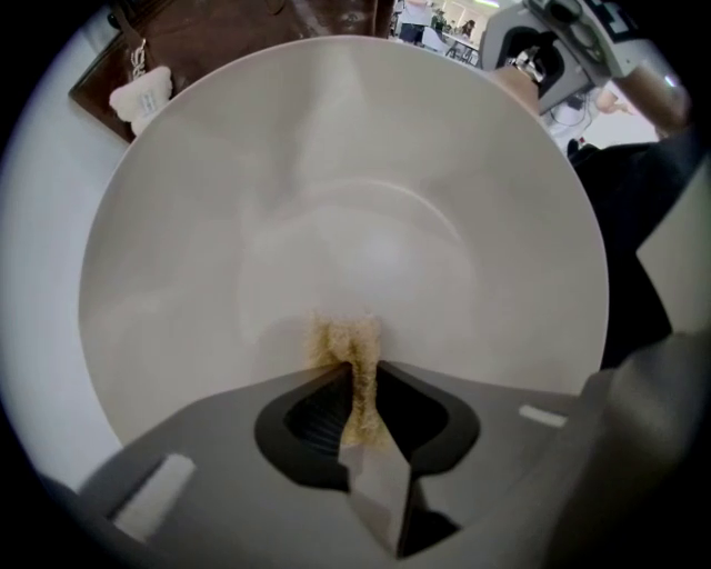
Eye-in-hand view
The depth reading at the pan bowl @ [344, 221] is 0.125 m.
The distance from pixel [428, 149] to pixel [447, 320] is 0.139 m.
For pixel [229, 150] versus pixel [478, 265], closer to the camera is pixel [229, 150].
